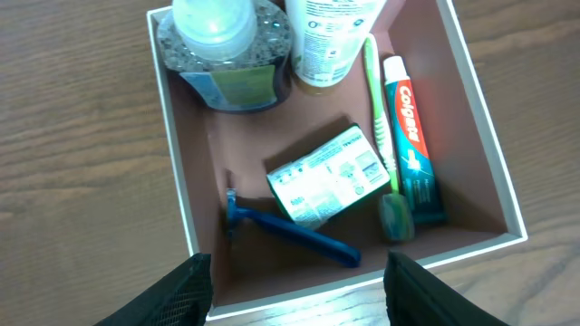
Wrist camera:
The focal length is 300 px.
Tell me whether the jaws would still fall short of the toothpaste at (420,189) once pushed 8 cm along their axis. Yes
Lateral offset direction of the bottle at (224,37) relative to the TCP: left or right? Left
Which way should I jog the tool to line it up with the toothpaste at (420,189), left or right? Right
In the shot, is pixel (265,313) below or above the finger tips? Below
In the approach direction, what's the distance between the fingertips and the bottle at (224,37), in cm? 9.2 cm
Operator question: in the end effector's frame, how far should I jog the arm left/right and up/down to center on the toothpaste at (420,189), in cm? Right by 10.7 cm, down by 5.6 cm
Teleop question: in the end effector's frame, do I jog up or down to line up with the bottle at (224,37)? Up
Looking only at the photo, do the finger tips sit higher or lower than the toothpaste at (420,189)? Lower
